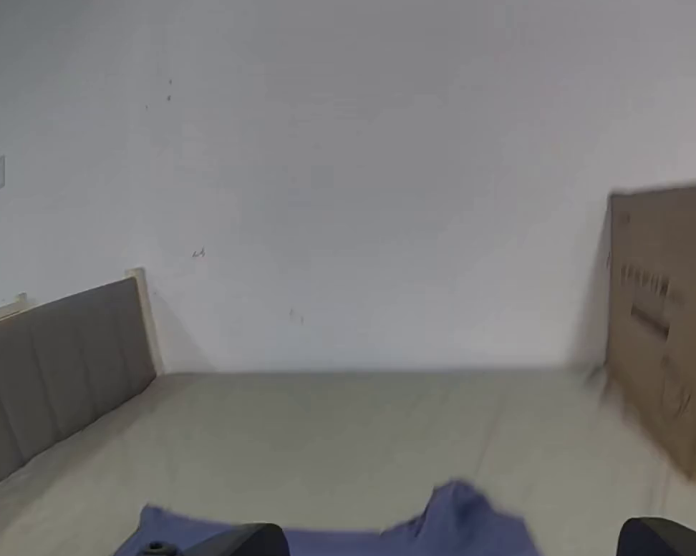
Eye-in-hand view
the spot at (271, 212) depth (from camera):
48.7 inches
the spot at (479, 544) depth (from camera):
17.0 inches
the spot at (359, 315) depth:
47.4 inches
